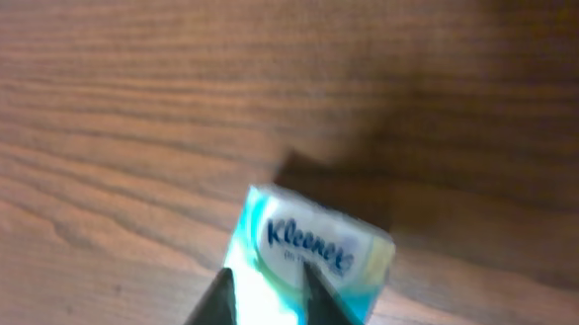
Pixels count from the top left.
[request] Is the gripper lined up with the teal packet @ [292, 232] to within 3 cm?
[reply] yes
